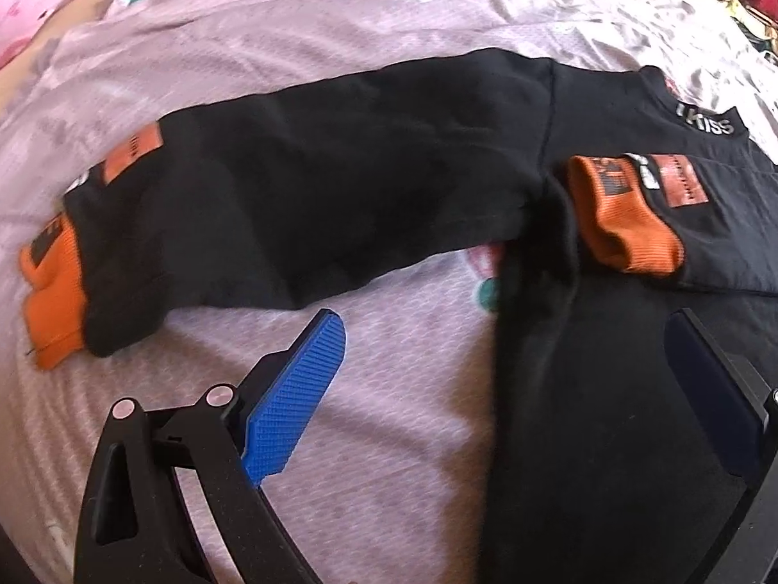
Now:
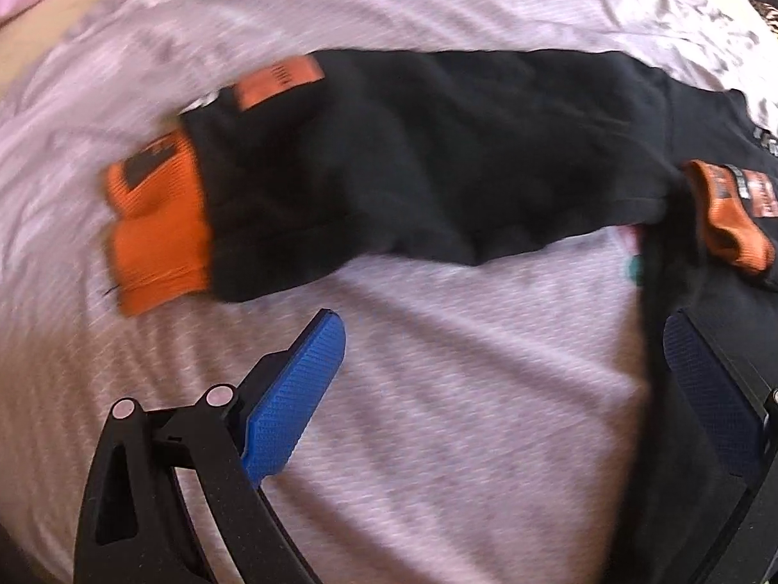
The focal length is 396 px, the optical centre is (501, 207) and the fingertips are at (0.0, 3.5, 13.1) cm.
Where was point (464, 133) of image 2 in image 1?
[292, 174]
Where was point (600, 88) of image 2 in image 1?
[458, 94]
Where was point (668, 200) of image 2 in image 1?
[527, 211]
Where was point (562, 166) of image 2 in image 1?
[396, 192]
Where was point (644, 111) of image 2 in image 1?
[513, 111]
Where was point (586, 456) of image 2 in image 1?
[422, 502]
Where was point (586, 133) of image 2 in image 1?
[430, 149]
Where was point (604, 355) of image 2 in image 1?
[436, 396]
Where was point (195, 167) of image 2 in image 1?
[75, 242]
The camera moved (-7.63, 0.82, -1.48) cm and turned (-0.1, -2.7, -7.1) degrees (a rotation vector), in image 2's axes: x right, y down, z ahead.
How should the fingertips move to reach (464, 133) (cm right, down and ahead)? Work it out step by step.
Match in image 1: (292, 174)
Lens distortion: too large to triangulate
Depth by eye: about 19.9 cm
Right of the camera = (x - centre x) * depth / focal length = (464 - 501) * 19.9 / 396 = -1.9 cm
Down from the camera = (y - centre y) * depth / focal length = (133 - 207) * 19.9 / 396 = -3.7 cm
Offset = (right, down, depth) - fingertips = (-1.9, -3.7, 19.9) - (0.0, 3.5, 13.1) = (-1.9, -7.2, 6.8) cm
Between the fingers? no
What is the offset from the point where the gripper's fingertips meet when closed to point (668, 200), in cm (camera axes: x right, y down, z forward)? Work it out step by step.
Match in image 1: (527, 211)
Lens distortion: too large to triangulate
Depth by eye: about 22.2 cm
Right of the camera: about 9.9 cm
Down from the camera: about -0.4 cm
Offset = (right, down, depth) - fingertips = (9.9, -0.4, 22.2) - (0.0, 3.5, 13.1) = (9.9, -3.9, 9.1) cm
Between the fingers? no
